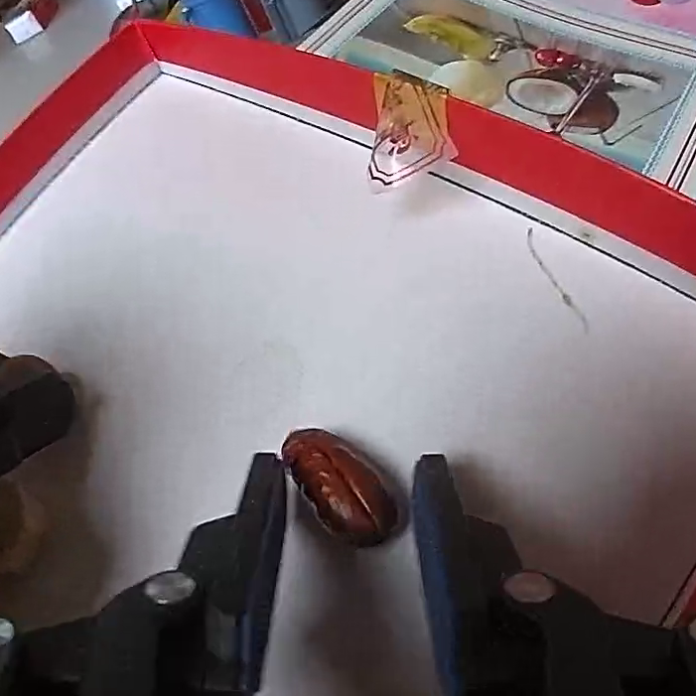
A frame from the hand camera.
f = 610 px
how wide would u say the glossy red date near (x=339, y=485) is

~0.016 meters.

How far away does the glossy red date near (x=339, y=485) sit from the point where this was shot?

~0.123 meters.

Can you tell how far the tray near (x=604, y=208) is from the camera?

~0.138 meters.

